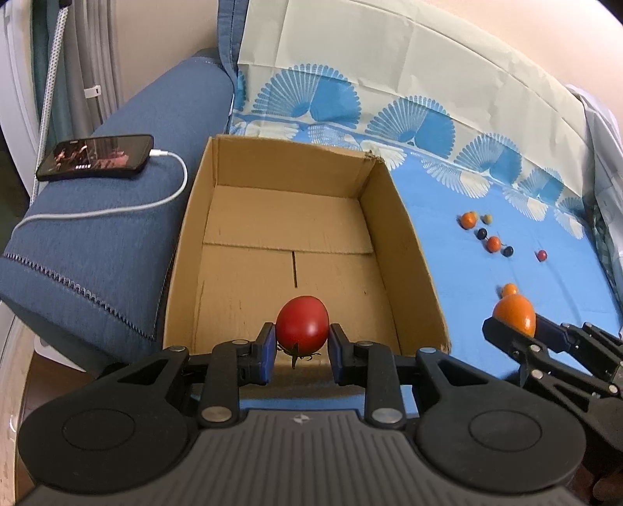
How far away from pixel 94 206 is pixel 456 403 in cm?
33.7

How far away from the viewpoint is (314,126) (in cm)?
70.1

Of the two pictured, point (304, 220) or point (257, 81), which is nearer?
point (304, 220)

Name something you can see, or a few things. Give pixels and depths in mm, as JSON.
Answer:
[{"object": "red tomato", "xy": [303, 326], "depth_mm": 140}, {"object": "brown cardboard box", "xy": [300, 249], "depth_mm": 441}]

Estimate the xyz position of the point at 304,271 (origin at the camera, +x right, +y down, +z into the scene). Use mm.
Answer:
(1, 17, 421)

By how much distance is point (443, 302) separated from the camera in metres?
0.464

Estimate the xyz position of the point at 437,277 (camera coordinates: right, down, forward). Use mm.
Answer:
(248, 32, 496)

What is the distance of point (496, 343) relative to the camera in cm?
15.9

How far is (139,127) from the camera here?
0.347m

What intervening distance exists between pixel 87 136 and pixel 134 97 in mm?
411

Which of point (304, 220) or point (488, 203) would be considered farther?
point (488, 203)

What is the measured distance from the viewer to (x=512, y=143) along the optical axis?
2.269 feet

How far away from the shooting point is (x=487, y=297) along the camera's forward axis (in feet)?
1.600

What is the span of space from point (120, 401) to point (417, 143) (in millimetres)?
850

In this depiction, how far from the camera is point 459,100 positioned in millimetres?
631

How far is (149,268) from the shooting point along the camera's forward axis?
296mm

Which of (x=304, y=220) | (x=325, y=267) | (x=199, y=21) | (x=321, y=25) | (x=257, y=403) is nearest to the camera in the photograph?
(x=257, y=403)

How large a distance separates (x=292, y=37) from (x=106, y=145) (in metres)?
0.509
